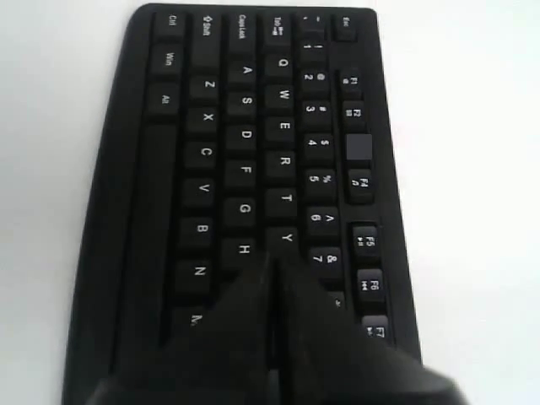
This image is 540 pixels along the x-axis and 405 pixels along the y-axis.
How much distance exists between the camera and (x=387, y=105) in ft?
0.709

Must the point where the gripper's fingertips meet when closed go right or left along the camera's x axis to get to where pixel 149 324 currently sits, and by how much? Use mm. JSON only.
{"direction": "left", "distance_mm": 50}

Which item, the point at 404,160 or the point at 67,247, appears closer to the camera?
the point at 67,247

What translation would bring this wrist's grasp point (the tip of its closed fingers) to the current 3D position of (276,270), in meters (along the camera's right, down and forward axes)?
(0.000, -0.013, -0.018)

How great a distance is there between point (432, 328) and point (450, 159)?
3.59 inches

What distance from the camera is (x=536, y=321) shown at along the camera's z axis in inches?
8.01

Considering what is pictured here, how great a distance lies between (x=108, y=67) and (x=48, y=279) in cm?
11.4

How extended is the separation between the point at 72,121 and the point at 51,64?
0.038 meters

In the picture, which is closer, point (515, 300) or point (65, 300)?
point (65, 300)

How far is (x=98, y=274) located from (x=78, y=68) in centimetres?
11.5

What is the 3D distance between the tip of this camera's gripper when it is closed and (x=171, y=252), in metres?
0.074

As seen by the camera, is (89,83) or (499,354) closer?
(499,354)

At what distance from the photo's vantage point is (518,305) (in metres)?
0.206

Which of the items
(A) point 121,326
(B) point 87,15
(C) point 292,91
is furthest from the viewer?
(B) point 87,15

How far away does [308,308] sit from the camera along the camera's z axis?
3.24 inches

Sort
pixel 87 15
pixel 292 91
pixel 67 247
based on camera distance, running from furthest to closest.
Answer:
pixel 87 15
pixel 292 91
pixel 67 247

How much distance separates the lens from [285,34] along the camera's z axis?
22.4cm

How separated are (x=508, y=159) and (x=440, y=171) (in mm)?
42

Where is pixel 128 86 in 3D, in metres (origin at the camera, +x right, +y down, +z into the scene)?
(-0.071, -0.050, 0.212)

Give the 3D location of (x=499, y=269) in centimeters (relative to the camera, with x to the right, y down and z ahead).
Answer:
(11.5, 4.2, 21.1)

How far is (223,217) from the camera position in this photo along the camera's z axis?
0.185 metres

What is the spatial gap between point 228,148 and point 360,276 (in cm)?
8.3

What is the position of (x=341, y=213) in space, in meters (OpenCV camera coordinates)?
(0.033, 0.013, 0.192)

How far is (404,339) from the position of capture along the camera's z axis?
6.80 inches

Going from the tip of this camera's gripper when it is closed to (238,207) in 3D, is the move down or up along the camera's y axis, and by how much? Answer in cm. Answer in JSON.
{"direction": "up", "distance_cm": 2.4}

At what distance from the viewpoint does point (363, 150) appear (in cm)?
20.2

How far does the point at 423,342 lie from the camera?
192 millimetres
